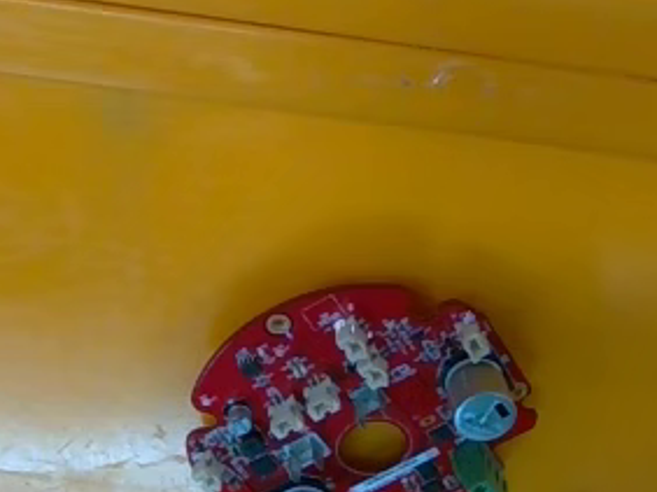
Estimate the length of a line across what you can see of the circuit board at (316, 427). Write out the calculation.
Physical size ~ 9.2 cm
Opposite edges: (191, 469), (514, 362)
Size in the image = sqrt((514 - 191)**2 + (469 - 362)**2) = 340 px
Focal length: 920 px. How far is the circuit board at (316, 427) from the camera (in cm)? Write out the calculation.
Distance from the camera = focal length * physical size / size in the image = 920 * 9.2 / 340 = 24.9 cm
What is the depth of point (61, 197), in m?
0.239
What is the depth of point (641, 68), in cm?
16.4
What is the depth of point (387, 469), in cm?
25.9
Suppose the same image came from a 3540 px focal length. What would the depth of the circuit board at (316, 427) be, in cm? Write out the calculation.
Distance from the camera = focal length * physical size / size in the image = 3540 * 9.2 / 340 = 95.8 cm
